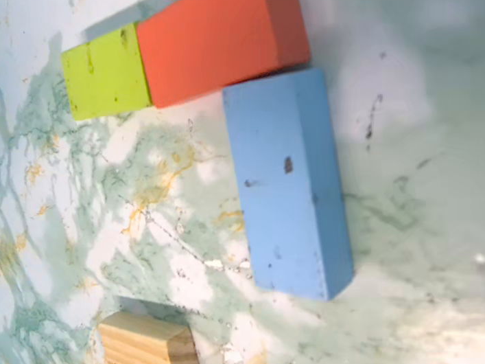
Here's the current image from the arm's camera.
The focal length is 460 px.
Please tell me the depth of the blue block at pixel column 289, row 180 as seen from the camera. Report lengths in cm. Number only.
12.6

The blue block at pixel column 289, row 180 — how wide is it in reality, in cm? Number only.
3.0

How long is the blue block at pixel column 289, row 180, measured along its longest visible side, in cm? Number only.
5.8

